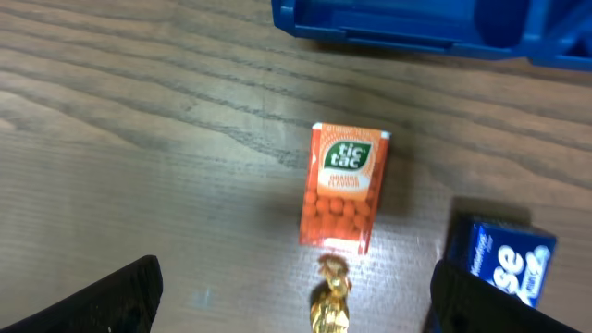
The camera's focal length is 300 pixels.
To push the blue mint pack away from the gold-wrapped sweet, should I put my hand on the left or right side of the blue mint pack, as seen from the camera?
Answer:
left
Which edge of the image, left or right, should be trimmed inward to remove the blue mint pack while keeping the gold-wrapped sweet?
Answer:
right
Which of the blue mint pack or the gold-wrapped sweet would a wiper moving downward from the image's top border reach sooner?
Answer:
the blue mint pack
